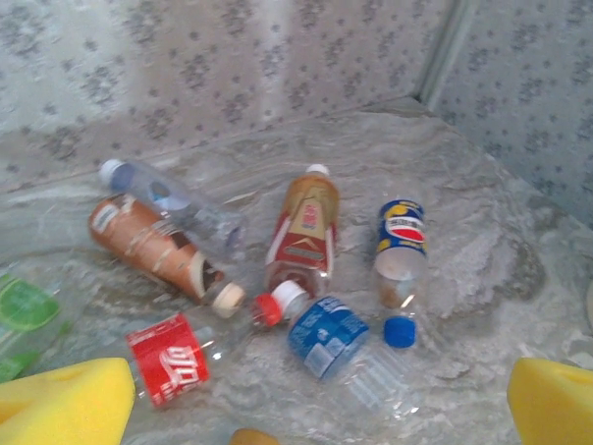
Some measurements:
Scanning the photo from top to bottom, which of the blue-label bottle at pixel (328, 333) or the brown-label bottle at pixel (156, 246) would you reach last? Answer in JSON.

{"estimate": "the blue-label bottle"}

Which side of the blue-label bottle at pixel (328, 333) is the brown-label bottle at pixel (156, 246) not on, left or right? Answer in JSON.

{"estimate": "right"}

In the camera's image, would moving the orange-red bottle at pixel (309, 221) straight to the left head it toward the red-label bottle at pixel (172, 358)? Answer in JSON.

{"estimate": "yes"}

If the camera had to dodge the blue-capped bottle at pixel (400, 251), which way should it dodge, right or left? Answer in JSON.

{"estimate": "left"}

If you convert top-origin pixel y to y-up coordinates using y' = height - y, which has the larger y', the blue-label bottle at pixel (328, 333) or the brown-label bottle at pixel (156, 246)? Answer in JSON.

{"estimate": "the brown-label bottle"}

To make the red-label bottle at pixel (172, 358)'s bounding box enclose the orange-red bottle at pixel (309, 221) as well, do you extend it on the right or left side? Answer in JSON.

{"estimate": "right"}

